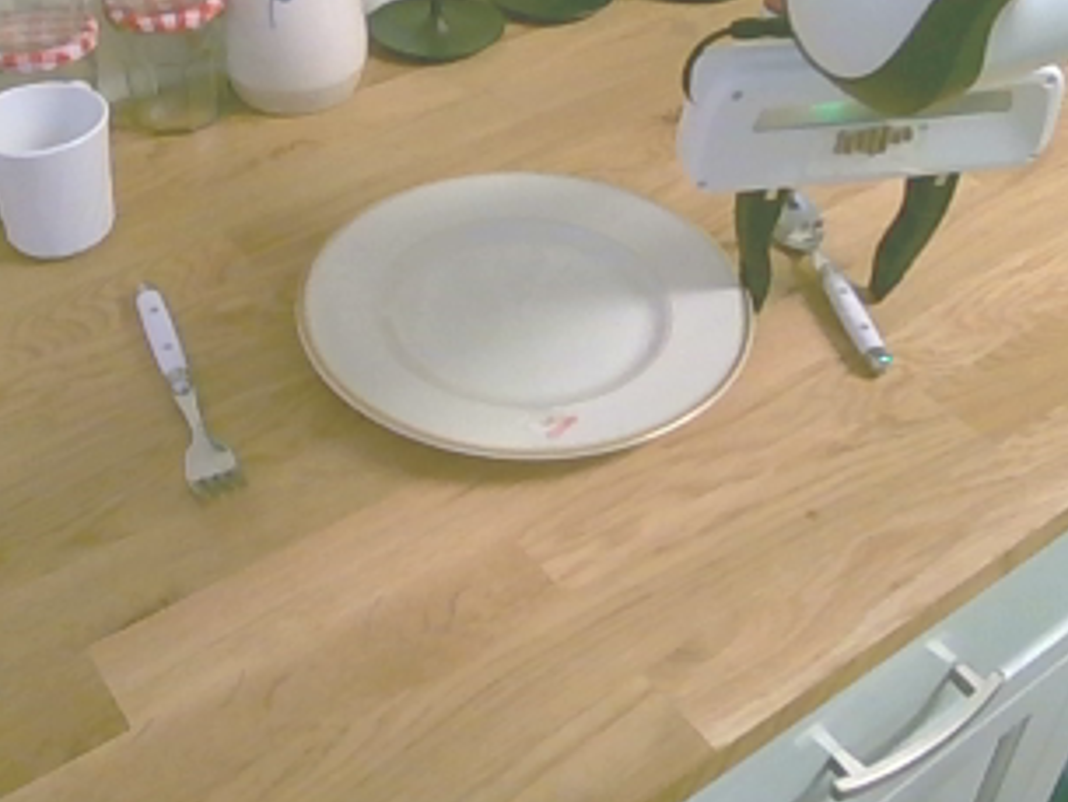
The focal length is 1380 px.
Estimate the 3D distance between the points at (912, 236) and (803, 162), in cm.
10.1
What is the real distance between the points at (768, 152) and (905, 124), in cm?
7.2
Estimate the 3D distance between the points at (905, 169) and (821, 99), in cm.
7.3
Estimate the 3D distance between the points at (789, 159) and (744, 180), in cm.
2.6
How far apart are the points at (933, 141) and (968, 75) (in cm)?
21.4
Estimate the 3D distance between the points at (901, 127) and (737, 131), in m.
0.089
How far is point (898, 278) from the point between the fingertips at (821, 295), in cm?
4.4
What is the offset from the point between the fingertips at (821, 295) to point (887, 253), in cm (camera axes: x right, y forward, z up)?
3.7, -0.7, 2.5
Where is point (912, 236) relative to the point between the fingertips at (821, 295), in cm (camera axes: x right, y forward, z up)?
4.1, -3.7, 3.5
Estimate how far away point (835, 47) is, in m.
0.543
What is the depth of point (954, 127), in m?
0.724
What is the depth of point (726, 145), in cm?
71.3
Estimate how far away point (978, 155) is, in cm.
73.8
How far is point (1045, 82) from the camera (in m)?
0.703
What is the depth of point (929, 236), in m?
0.781
